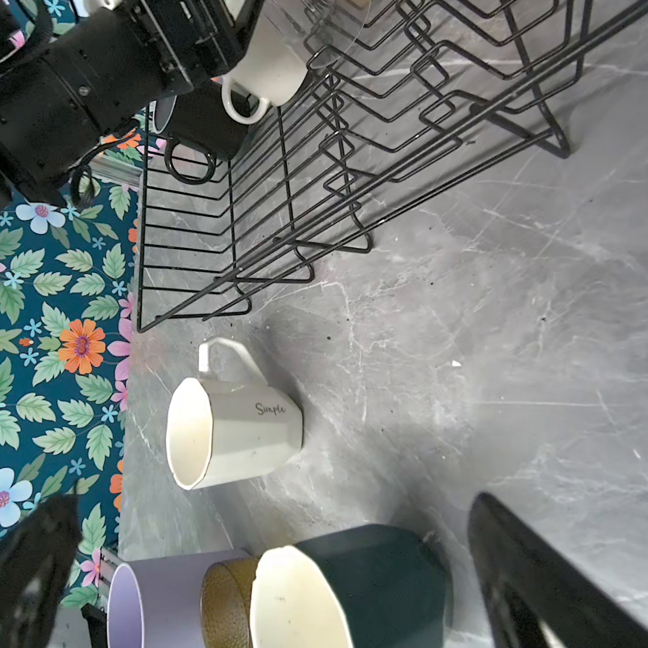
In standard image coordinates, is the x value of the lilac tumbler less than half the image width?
Yes.
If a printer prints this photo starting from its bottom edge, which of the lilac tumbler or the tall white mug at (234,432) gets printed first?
The lilac tumbler.
